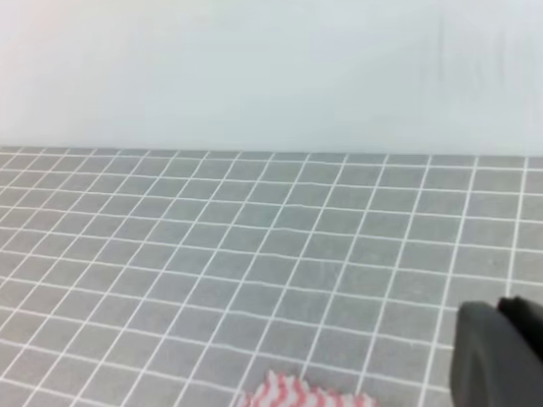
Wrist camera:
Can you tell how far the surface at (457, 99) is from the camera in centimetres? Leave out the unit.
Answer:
59.5
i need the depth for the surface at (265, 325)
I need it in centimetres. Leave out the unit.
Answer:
52.3
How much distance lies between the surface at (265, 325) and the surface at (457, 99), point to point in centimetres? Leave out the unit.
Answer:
28.9
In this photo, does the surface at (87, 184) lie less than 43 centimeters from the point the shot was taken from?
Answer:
No.
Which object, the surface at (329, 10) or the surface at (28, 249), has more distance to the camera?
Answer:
surface at (28, 249)
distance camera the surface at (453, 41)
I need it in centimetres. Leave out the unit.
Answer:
55.9
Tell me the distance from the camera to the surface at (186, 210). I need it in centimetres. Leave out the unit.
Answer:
67.8
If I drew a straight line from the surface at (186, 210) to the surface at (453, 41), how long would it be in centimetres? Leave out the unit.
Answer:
32.7
